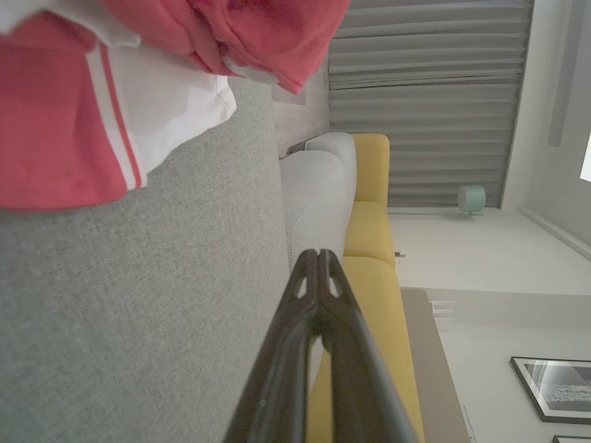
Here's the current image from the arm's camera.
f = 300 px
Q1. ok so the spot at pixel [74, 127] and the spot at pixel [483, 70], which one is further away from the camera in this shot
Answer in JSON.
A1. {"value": "spot at pixel [483, 70]"}

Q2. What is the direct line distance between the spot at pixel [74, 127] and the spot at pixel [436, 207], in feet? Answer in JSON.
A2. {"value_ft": 13.0}

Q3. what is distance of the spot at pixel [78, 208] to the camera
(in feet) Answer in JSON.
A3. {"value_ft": 0.4}

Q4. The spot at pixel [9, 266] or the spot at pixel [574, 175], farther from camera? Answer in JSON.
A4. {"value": "spot at pixel [574, 175]"}

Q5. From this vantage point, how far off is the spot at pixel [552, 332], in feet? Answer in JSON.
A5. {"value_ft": 5.7}

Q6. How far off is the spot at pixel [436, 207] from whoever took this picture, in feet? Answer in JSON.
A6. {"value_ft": 11.9}

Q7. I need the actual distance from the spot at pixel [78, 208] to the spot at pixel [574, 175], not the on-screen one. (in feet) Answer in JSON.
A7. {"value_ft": 11.9}

